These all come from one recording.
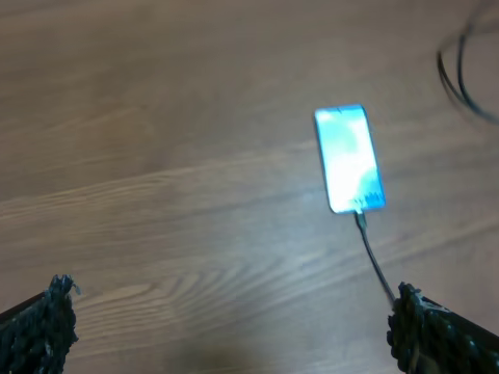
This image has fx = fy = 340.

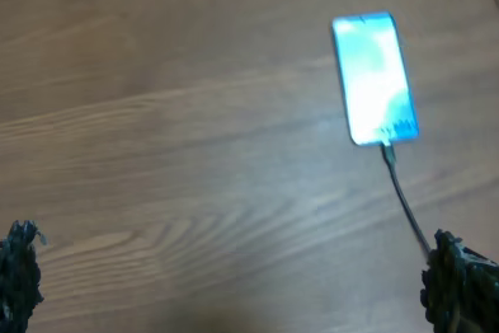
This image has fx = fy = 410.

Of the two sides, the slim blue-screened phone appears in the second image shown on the right.
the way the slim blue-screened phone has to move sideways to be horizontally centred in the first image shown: left.
